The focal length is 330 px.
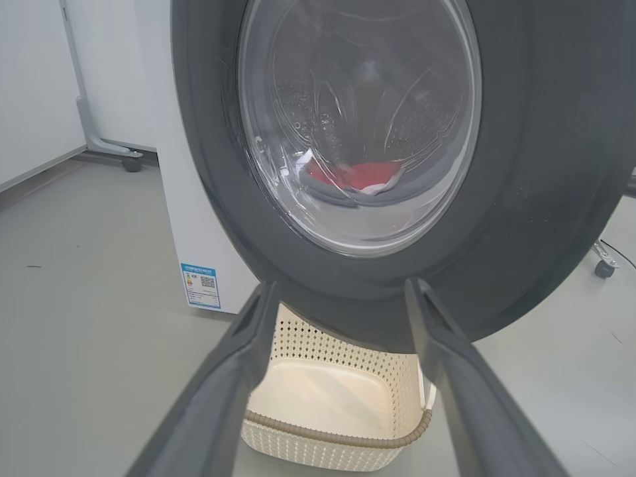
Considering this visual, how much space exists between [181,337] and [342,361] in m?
0.286

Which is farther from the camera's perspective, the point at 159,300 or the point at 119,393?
the point at 159,300

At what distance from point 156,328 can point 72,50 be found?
80.9 cm

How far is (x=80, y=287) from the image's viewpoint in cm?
65.1

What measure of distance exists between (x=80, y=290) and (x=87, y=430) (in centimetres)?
29.2

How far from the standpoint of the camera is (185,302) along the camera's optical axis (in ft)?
2.142

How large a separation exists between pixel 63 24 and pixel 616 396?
1.517 metres

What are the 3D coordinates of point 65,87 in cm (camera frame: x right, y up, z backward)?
(-68.3, 41.0, -87.9)

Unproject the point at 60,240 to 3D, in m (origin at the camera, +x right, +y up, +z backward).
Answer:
(-0.583, -0.004, -0.753)

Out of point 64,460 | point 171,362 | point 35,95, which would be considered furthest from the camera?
point 35,95

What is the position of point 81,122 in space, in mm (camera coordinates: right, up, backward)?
(-688, 337, -954)

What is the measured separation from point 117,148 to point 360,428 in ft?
3.394

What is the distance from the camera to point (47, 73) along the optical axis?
2.685 feet

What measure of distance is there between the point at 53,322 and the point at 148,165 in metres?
0.640

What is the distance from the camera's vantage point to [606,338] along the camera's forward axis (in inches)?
27.35

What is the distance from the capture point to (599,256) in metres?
0.900

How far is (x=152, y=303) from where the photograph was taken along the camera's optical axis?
0.641 metres

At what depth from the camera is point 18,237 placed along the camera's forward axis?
0.744 meters

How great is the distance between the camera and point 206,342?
58.5 cm

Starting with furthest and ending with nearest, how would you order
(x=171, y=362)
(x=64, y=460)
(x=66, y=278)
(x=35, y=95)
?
(x=35, y=95) > (x=66, y=278) > (x=171, y=362) > (x=64, y=460)

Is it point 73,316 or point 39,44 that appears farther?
point 39,44

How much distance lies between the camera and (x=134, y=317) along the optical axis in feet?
2.007

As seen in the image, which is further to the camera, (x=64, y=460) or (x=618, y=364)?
(x=618, y=364)
